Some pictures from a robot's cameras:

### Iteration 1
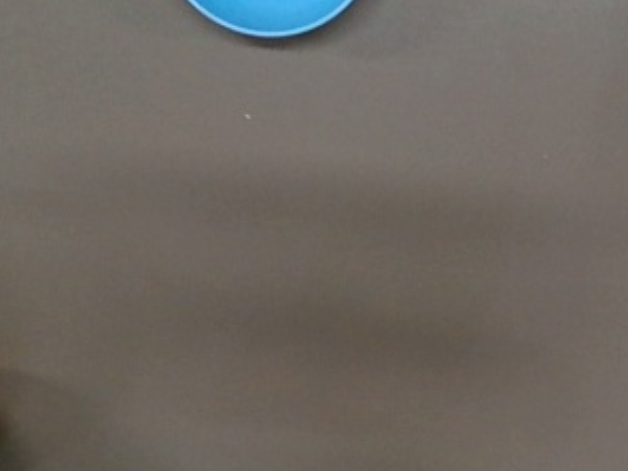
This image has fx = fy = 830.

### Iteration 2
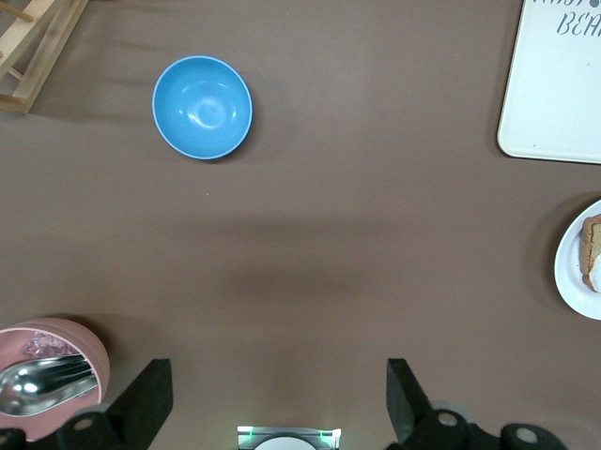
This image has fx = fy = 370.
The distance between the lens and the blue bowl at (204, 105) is 20.6in.
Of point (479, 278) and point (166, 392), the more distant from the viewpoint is point (479, 278).
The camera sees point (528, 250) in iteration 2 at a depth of 23.8in.
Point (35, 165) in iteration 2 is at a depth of 21.6in.

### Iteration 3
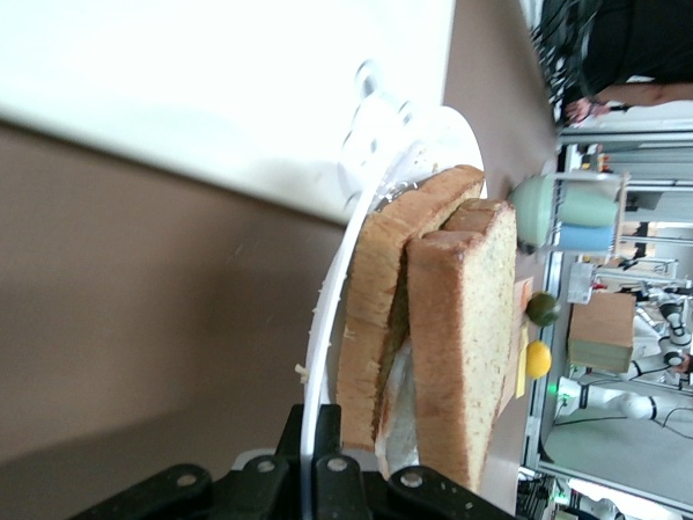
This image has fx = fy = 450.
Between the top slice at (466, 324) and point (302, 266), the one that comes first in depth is the top slice at (466, 324).
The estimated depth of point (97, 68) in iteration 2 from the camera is 20.4in.
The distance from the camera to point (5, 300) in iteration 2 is 23.7in.
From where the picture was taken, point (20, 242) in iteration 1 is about 23.8in away.
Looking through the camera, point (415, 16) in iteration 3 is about 13.9in away.
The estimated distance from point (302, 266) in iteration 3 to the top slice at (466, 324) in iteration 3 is 5.2in.
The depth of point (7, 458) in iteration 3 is 5.3in.
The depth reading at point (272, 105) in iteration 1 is 22.1in.
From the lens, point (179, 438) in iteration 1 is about 25.1in away.
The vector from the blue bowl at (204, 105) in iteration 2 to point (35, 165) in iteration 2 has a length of 11.0in.
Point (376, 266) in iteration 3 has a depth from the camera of 5.6in.
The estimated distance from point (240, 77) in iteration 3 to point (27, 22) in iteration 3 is 3.4in.
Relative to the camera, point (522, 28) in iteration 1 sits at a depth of 21.1in.
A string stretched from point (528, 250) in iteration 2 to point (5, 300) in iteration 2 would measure 34.5in.
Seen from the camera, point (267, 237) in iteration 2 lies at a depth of 23.1in.
